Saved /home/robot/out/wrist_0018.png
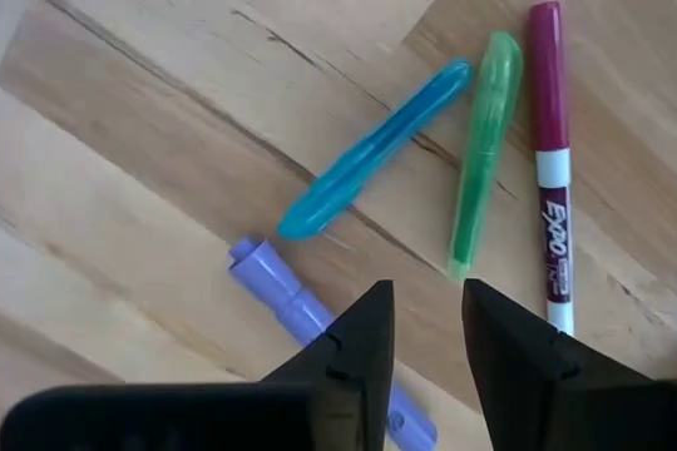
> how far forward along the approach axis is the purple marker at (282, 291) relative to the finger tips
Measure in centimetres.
4.1
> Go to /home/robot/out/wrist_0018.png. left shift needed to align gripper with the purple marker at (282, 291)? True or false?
true
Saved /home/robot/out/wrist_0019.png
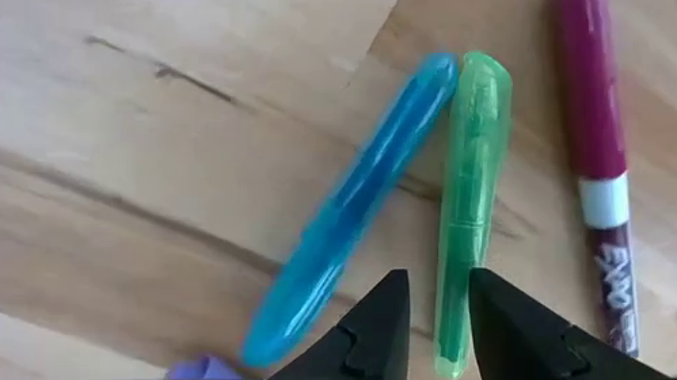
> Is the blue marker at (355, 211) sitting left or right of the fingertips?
left
